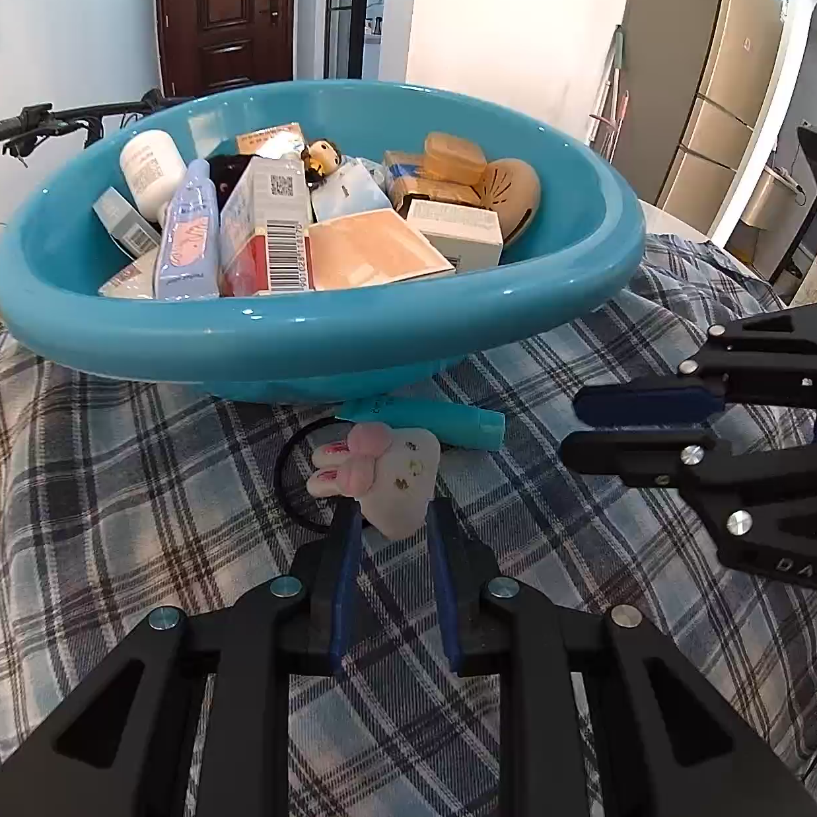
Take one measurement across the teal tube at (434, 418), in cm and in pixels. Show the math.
Actual size ≈ 6.4 cm
Opposite edges: (357, 400), (504, 436)
Size in the image = √((504 - 357)² + (436 - 400)²) = 151 px
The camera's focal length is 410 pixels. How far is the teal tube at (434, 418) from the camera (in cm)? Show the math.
Distance from the camera = focal length × actual size / size in the image = 410 × 6.4 / 151 = 17.4 cm
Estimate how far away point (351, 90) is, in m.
0.269
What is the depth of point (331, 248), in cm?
16.0
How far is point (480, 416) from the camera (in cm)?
16.8
